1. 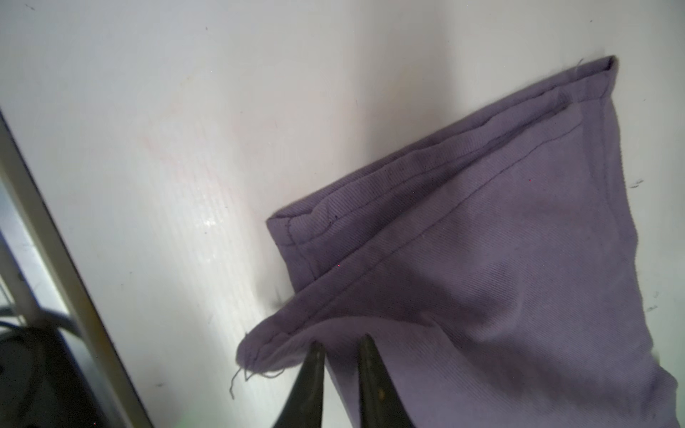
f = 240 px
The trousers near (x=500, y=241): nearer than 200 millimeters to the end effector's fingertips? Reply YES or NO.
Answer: YES
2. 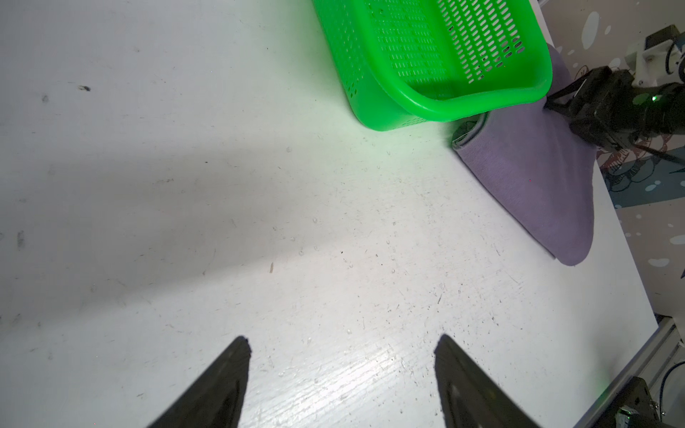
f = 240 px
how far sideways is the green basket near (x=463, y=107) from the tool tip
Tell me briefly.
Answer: Something like 103 millimeters right.
